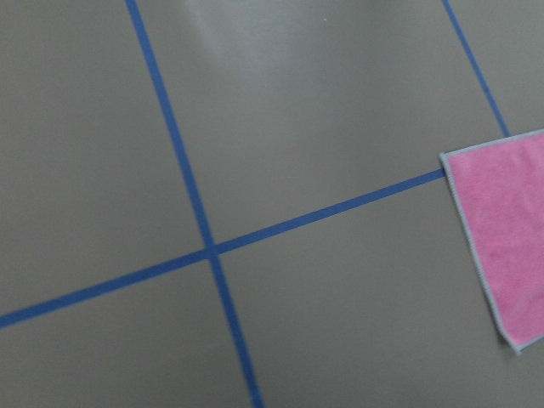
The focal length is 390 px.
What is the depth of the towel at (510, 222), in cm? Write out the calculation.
Actual size ~ 23.8 cm
Opposite edges: (491, 142), (539, 339)
Apparent size = sqrt((539 - 491)**2 + (339 - 142)**2) = 203 px
Depth = focal length * actual size / apparent size = 390 * 23.8 / 203 = 45.7 cm
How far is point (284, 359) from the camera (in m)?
0.371
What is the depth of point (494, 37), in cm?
53.8
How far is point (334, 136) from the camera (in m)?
0.439
